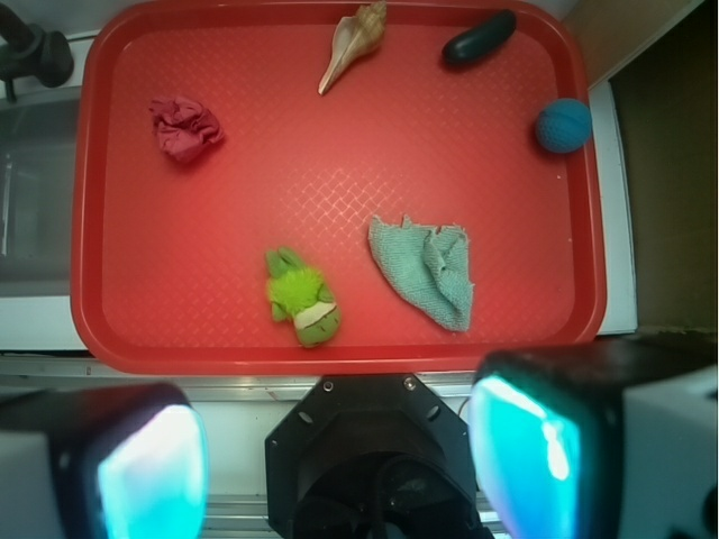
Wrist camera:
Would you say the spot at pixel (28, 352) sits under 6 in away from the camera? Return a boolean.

false

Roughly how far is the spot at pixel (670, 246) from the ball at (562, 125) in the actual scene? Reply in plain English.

About 5.0 in.

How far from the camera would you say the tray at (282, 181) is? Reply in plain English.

Roughly 11.5 in from the viewpoint.

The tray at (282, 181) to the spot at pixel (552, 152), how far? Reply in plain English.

My estimate is 8.8 in.

